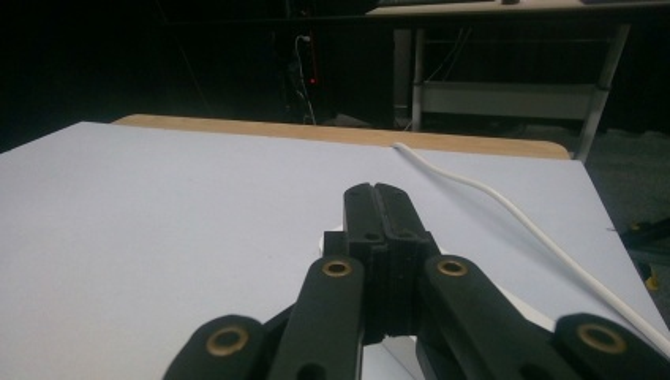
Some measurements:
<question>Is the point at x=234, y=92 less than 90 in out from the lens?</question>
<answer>yes</answer>
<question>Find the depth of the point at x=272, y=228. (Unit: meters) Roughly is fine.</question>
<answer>roughly 0.33 m</answer>
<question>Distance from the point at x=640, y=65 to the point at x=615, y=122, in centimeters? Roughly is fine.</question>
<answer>roughly 32 cm</answer>
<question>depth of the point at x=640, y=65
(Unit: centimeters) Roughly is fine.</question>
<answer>roughly 182 cm</answer>
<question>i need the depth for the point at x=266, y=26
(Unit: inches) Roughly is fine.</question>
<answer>roughly 49 in</answer>
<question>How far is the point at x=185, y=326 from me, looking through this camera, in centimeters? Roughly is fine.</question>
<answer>roughly 24 cm</answer>
